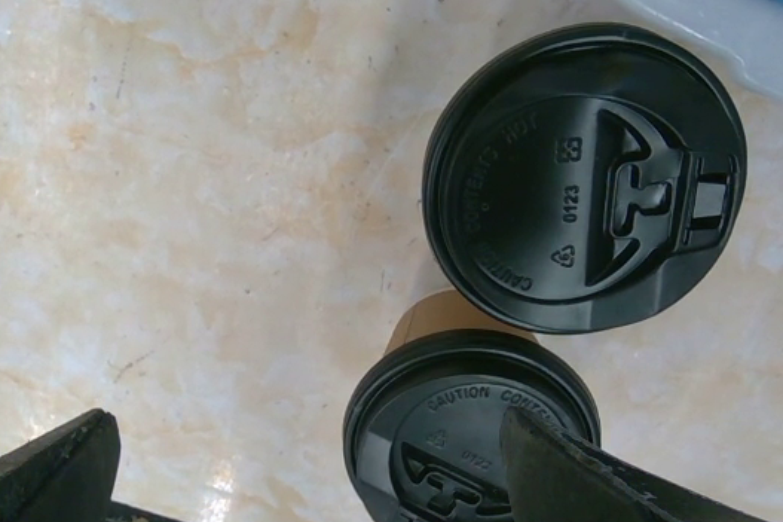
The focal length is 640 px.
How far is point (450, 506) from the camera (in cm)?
22.8
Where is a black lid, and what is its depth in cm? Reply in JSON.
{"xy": [586, 174], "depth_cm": 17.6}
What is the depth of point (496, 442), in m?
0.214
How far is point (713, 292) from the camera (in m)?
0.283
